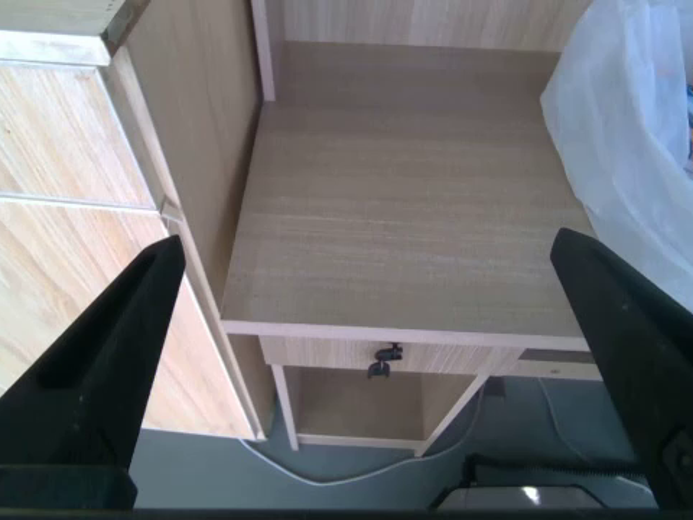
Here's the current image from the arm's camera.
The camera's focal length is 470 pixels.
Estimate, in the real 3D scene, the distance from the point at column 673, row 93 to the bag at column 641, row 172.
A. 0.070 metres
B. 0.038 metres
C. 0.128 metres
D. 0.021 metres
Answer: A.
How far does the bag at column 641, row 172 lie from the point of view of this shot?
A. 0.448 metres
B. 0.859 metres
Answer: A.
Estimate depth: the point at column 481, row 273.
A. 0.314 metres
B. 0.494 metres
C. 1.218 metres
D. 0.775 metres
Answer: B.
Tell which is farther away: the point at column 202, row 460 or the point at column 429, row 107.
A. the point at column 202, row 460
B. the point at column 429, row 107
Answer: A.
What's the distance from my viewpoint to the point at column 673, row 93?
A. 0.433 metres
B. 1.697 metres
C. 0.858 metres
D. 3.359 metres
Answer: A.
